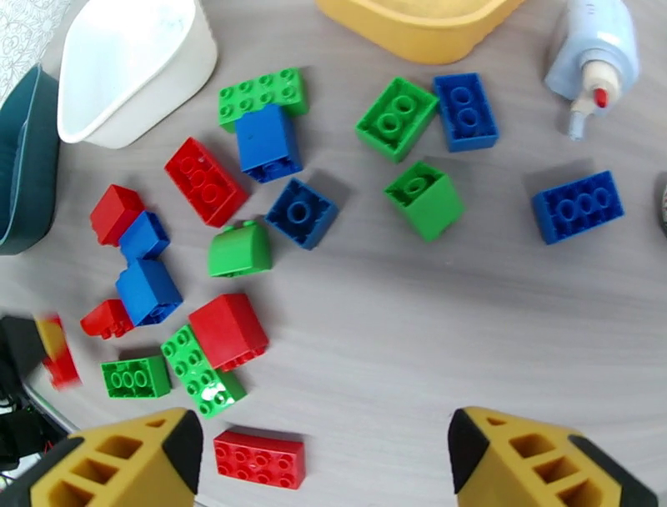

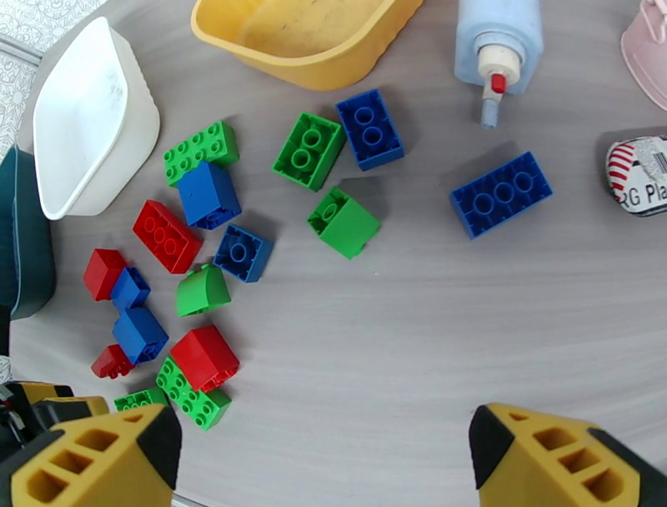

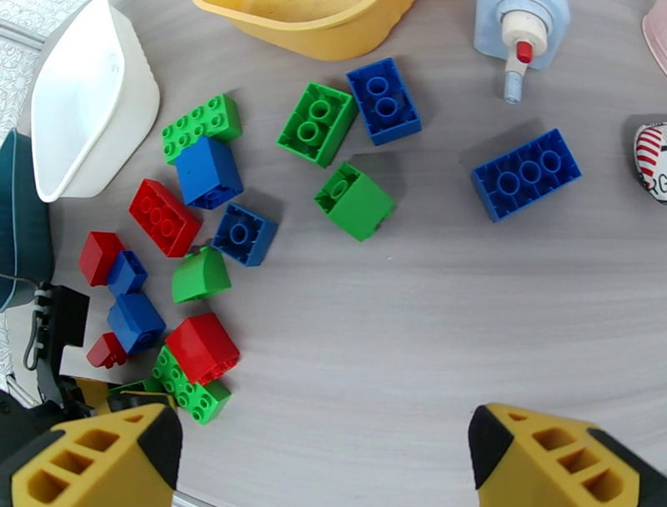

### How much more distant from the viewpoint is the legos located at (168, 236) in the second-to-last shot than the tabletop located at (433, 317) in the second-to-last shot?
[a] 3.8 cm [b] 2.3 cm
a

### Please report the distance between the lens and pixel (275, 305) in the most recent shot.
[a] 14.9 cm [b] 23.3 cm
b

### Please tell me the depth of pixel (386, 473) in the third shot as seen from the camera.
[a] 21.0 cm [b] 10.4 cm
a

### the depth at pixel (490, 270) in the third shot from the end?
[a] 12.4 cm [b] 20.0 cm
b

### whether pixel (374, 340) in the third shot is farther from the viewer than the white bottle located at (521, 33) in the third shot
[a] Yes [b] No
a

